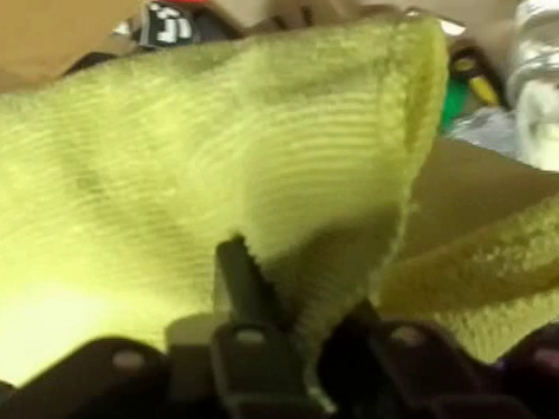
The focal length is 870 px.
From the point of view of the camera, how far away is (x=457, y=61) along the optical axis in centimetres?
94.6

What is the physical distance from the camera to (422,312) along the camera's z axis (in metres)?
0.17

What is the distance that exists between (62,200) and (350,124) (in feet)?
0.21

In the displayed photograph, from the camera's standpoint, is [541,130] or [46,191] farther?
[541,130]

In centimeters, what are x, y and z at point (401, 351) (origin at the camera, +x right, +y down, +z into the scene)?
(1.7, 2.0, 12.9)

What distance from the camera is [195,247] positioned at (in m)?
0.17

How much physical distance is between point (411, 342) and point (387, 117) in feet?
0.14

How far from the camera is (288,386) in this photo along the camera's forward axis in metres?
0.12

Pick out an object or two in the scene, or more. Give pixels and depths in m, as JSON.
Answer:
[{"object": "yellow cloth", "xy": [119, 190], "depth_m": 0.177}]

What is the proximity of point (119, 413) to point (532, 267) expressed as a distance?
9.4 cm

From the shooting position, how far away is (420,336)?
13.4 cm

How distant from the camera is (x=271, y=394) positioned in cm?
10.8

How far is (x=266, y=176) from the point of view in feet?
0.53

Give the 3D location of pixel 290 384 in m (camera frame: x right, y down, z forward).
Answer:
(0.001, 0.023, 0.116)

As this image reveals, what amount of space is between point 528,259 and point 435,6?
30.00 inches

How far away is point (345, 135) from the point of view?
156mm
